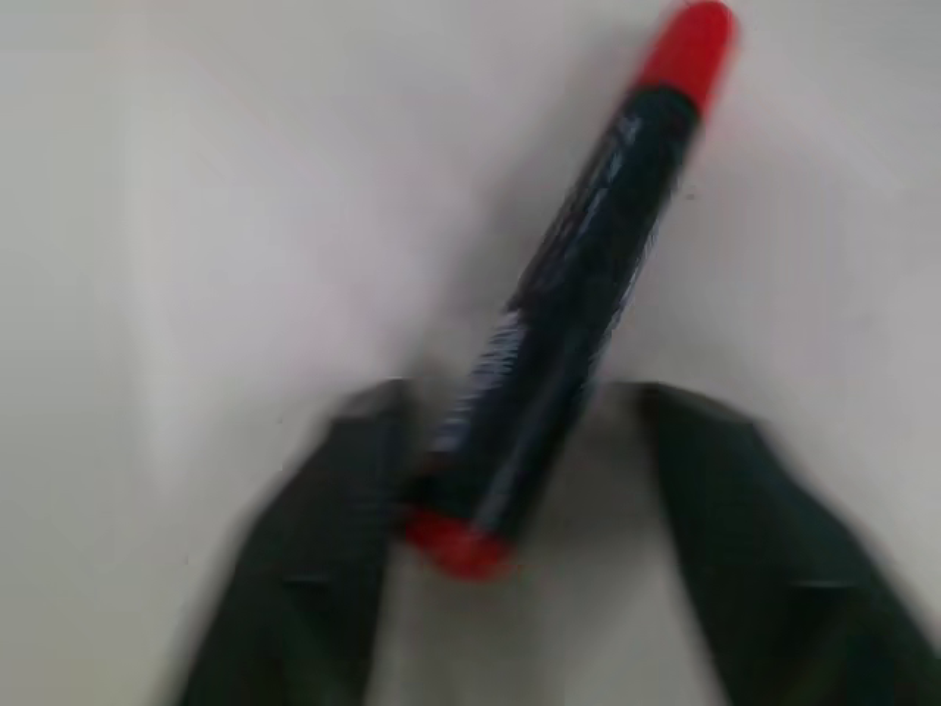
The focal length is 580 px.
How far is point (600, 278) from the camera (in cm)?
9.5
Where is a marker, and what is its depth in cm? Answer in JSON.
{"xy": [497, 441], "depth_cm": 8.4}
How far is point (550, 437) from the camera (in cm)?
8.6
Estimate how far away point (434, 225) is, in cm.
11.2
